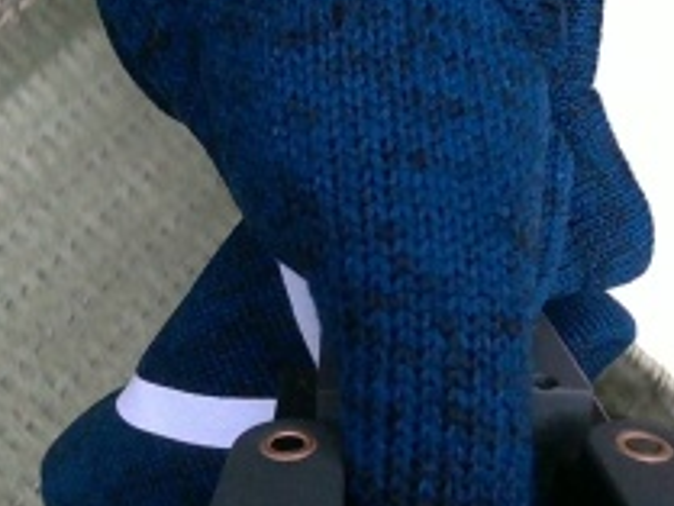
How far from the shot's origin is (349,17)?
86mm

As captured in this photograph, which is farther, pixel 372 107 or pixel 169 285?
pixel 169 285

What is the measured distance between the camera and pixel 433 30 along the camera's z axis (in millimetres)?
85

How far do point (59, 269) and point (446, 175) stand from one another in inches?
11.96

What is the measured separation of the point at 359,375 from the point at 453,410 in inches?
0.42

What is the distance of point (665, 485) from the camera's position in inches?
2.57

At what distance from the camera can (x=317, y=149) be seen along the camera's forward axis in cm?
8.2

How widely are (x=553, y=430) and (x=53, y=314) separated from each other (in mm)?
306

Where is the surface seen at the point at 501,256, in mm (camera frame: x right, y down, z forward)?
(18, 0, 78)

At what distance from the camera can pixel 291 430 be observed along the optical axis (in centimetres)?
7.9

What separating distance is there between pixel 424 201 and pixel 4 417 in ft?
1.015

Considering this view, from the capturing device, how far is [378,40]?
0.085 m

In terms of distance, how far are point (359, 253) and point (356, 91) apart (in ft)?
0.065

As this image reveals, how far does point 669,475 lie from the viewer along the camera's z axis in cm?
6.7

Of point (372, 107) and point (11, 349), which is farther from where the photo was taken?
point (11, 349)

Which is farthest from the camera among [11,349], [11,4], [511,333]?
[11,4]

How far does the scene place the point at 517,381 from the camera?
7.5cm

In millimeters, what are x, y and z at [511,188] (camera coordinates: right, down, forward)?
(20, -7, 80)

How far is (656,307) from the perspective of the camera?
1.151ft

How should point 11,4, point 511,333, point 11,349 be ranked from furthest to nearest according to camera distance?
point 11,4, point 11,349, point 511,333

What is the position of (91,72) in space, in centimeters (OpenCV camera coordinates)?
(-12.6, -9.3, 37.0)

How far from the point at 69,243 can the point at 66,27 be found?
117 mm

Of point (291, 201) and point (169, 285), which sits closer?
point (291, 201)
